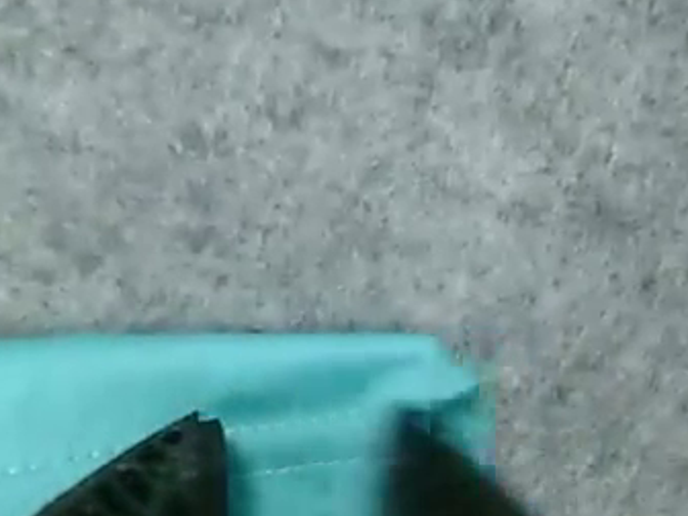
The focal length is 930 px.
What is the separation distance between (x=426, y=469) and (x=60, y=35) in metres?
0.076

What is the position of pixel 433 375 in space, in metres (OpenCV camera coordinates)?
(0.013, 0.017, 0.135)

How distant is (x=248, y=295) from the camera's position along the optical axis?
0.436ft

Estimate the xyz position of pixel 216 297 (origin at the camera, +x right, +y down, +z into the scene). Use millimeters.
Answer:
(-18, 6, 132)

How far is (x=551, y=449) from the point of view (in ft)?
0.471

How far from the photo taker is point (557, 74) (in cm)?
14.2

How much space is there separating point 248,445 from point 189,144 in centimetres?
4.3

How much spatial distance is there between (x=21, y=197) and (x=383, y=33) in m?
0.056

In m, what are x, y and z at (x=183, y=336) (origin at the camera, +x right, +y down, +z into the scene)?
(-0.023, 0.011, 0.129)

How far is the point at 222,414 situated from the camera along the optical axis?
0.127 meters

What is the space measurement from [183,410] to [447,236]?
46mm

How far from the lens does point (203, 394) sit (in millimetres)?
127

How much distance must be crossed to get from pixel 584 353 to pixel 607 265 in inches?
0.54

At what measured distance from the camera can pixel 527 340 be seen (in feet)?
0.466

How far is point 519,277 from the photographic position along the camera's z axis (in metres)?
0.141

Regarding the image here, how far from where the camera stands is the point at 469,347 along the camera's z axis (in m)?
0.140

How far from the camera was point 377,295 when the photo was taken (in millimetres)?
137
